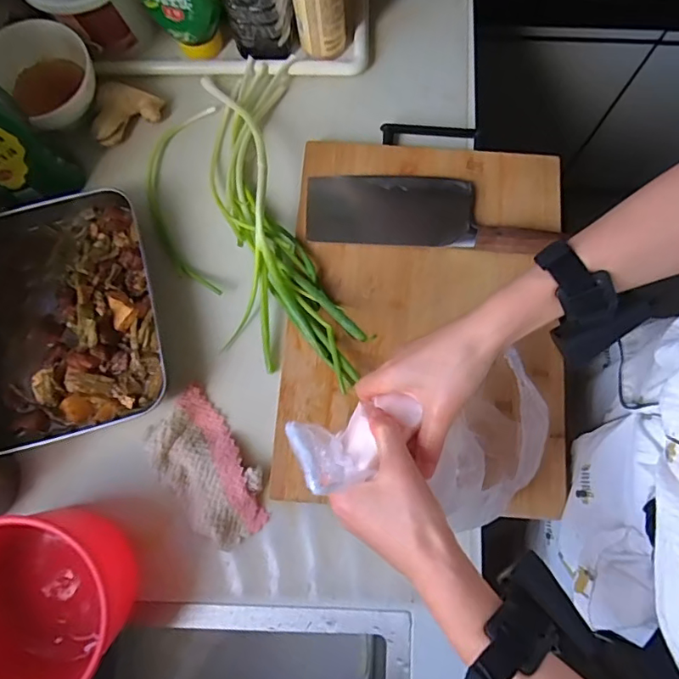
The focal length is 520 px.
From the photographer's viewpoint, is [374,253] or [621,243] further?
[374,253]

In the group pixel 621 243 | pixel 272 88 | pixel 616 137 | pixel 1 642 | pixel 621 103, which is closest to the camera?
pixel 621 243

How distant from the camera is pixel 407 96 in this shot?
65.3 centimetres

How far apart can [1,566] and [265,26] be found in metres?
0.645

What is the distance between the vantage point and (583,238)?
343 mm

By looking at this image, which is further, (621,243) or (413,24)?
(413,24)

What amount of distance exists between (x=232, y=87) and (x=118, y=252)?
0.253 meters

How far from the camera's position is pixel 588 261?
1.113 ft

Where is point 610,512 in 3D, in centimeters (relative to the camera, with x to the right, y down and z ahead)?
(22.6, 14.4, 42.4)

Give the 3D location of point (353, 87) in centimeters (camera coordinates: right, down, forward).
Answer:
(1.9, -31.3, 64.3)

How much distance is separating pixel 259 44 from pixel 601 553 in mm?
645

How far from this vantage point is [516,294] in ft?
1.172

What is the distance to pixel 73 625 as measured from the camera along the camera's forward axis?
546 mm

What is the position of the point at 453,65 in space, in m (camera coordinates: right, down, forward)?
(0.148, -0.352, 0.656)

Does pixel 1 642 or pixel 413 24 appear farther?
pixel 413 24

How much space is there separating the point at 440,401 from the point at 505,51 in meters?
0.828

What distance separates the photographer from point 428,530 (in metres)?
0.357

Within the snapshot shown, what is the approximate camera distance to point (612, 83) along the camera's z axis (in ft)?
3.297

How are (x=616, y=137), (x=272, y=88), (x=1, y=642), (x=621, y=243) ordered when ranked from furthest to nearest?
(x=616, y=137) > (x=272, y=88) > (x=1, y=642) > (x=621, y=243)

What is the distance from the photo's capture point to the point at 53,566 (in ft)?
1.891

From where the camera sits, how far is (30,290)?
59.6 centimetres

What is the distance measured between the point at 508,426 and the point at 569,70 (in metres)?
0.820

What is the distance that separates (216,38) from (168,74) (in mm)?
75
